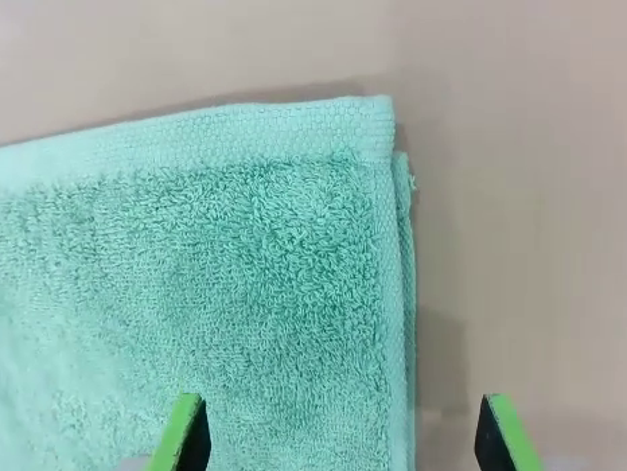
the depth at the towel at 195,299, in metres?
0.160
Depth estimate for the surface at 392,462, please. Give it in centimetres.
15.5
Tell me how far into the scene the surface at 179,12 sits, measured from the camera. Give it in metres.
0.138
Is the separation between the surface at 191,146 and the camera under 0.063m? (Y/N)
N
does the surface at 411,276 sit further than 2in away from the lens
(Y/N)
Y
